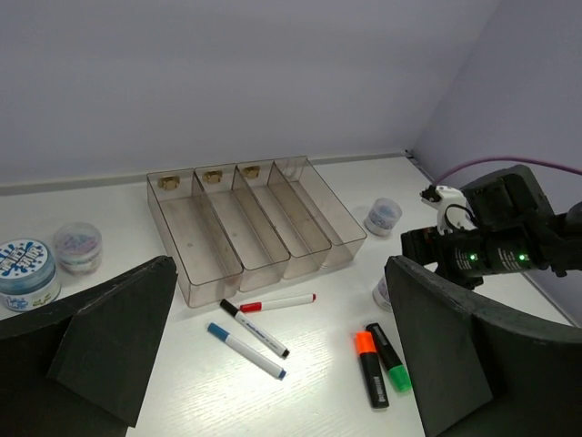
Operator: Looking at this photo, would you say the surface at (552, 137) is nearer to the camera than the surface at (336, 357)?
Robot: no
Operator: depth check: the surface at (506, 422) beyond the pens at pixel (282, 350)?
Robot: no
Operator: Which object lies further away from the lens, the surface at (507, 170) or the surface at (331, 41)?
Robot: the surface at (331, 41)
Operator: How far back from the lens is the surface at (141, 414)? Give it in millimeters.
Robot: 397 millimeters
Operator: Depth estimate for the surface at (493, 379), please. Give it in millimeters.
Robot: 71 millimeters
